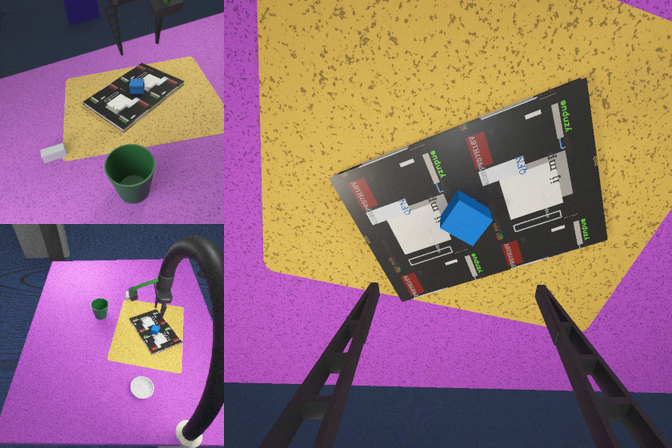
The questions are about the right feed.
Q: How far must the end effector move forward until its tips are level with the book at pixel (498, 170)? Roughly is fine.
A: The book at pixel (498, 170) is 13 cm ahead.
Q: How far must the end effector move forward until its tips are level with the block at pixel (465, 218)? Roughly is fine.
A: The block at pixel (465, 218) is 10 cm ahead.
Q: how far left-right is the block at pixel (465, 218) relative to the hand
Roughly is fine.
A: Something like 1 cm right.
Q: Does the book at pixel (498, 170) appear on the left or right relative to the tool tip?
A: Easy: right.
